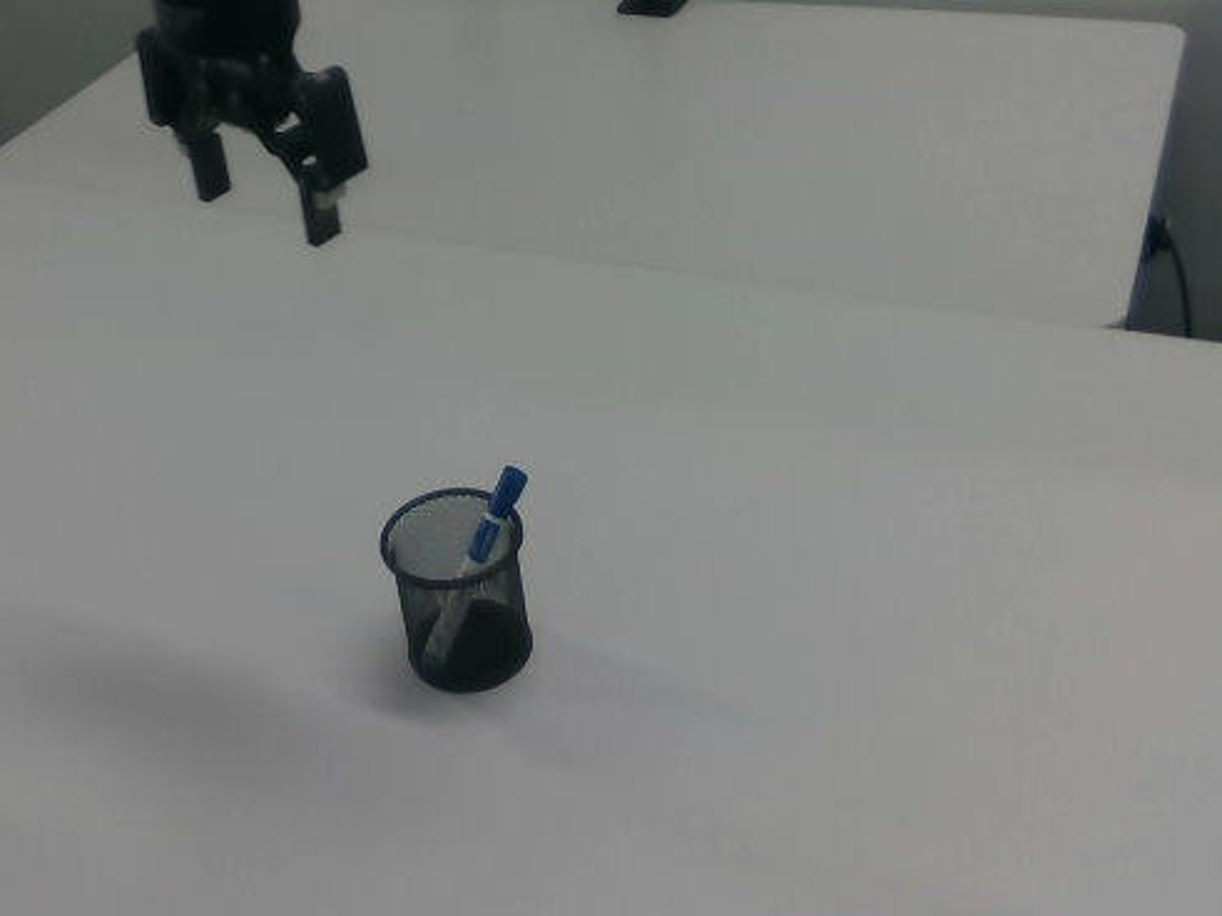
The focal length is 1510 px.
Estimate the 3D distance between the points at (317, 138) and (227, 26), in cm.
7.2
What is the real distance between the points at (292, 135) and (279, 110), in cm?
1.5
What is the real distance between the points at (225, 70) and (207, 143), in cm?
7.7
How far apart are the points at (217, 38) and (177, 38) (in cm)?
2.3
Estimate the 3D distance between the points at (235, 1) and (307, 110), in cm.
6.5
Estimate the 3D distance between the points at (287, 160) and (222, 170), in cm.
9.5
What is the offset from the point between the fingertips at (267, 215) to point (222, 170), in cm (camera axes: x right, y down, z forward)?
-2.9, -2.8, 2.2
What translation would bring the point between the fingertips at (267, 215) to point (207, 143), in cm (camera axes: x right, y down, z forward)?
-3.5, -4.2, 0.7
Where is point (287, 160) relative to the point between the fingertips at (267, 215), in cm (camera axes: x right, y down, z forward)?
1.7, -2.5, -6.0
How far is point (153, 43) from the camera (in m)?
0.84
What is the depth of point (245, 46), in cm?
76.9
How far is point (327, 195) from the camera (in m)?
0.82
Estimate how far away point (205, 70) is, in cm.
81.7
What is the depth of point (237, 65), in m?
0.80
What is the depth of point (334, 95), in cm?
77.7
